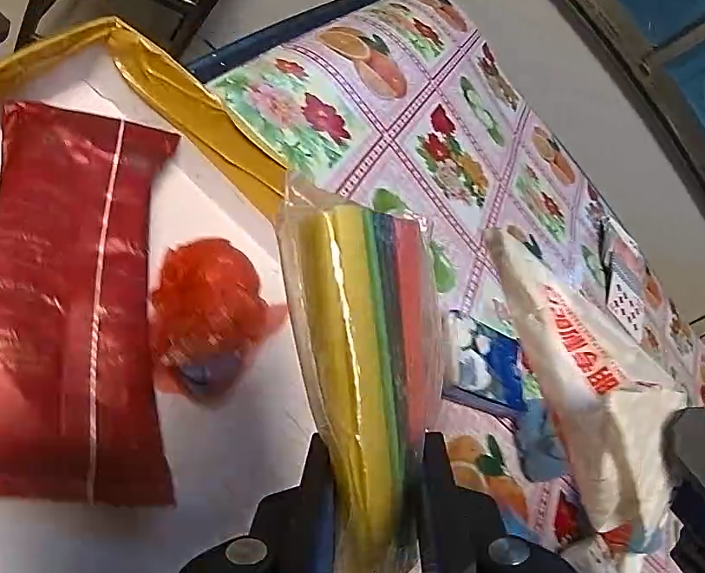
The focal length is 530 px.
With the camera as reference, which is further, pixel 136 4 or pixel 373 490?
pixel 136 4

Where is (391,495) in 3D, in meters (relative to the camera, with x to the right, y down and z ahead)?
(0.008, 0.041, 0.100)

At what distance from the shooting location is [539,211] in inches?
21.93

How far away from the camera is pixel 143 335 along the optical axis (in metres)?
0.18

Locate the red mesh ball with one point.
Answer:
[207,306]

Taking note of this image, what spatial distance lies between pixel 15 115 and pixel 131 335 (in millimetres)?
108

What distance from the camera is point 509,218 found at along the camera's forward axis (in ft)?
1.62

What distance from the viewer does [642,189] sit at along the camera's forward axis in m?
1.31

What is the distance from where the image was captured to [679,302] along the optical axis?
1.48 m

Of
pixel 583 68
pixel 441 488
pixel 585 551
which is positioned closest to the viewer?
pixel 441 488

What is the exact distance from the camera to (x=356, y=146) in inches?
14.30

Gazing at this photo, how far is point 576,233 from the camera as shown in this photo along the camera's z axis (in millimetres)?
606

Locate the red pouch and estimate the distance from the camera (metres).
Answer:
[64, 315], 0.164 metres

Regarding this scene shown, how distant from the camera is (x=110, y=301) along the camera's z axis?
0.581ft

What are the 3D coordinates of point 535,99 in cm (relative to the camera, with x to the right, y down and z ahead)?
(47.2, -49.4, 127.9)

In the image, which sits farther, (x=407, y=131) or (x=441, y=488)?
(x=407, y=131)

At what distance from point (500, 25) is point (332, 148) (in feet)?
3.58

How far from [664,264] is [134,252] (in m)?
1.60

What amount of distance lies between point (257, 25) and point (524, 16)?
2.417 ft
